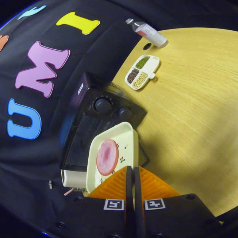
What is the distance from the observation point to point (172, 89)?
0.299 meters

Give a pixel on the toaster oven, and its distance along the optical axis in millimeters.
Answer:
[99,124], 305 millimeters

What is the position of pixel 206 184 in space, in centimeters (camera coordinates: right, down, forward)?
(16.6, 14.9, 15.2)

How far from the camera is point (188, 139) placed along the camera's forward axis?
22.6 cm

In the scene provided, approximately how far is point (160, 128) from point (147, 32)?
0.384 m

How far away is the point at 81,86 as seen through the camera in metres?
0.325

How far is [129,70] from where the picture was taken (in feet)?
1.641

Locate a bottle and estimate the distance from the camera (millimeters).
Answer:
(147, 31), 302 millimeters

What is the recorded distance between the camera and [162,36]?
329 millimetres

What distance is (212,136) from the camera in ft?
0.590

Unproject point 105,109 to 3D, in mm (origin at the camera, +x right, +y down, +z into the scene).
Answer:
(-30, -25, 276)

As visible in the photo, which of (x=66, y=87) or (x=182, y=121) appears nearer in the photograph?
(x=182, y=121)

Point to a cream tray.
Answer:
(128, 137)

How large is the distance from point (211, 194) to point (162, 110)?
27.5 centimetres

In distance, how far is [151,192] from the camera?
8.1 cm

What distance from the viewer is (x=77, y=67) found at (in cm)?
66.4

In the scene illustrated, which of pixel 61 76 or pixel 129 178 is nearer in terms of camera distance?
pixel 129 178

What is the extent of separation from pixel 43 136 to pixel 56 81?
0.474 metres

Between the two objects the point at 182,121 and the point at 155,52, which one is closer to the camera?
the point at 182,121

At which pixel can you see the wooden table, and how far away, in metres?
(223, 112), 0.168 metres

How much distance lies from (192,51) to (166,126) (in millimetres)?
276
